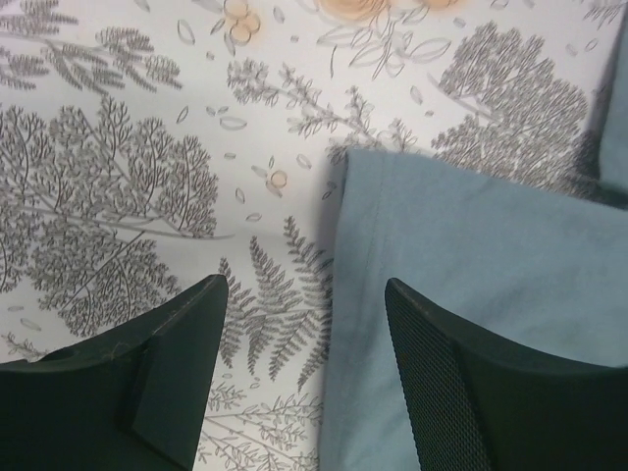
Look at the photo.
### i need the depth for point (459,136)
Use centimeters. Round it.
19 cm.

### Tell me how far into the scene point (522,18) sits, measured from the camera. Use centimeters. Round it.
18 cm.

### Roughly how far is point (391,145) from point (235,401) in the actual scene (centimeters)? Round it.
16 cm.

